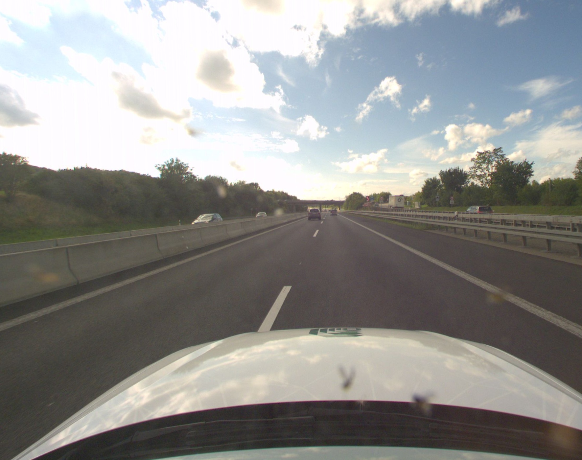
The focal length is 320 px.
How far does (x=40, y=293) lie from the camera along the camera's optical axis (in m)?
6.66

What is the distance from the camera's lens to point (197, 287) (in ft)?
22.2

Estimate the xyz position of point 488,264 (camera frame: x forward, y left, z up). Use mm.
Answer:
(8012, -5309, -921)

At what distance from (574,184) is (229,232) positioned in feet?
123

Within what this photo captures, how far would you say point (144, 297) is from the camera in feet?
20.5

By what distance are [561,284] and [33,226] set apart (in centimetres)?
3642

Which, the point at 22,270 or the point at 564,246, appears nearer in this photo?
the point at 22,270

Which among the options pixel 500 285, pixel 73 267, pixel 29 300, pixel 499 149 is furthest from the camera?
pixel 499 149

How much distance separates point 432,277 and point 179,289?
5.25 meters

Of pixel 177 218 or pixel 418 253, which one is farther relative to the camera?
pixel 177 218

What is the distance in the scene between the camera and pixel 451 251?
10.5m

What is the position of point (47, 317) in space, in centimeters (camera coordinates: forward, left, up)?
(539, 357, -127)

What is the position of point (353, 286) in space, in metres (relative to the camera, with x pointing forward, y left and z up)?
(6.20, -1.26, -1.08)

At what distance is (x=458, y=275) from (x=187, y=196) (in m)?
55.7

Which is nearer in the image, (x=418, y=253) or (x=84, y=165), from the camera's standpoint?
(x=418, y=253)

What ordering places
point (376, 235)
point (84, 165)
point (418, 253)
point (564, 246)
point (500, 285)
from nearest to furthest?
point (500, 285) < point (418, 253) < point (564, 246) < point (376, 235) < point (84, 165)

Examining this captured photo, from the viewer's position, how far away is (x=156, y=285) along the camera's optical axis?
7137mm

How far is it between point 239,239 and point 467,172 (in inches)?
2402

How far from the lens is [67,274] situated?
7463mm

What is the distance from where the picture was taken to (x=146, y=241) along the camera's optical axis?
10508mm

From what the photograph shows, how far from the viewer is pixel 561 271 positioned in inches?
262

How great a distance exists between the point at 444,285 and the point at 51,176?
141 feet

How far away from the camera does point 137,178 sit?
173 feet
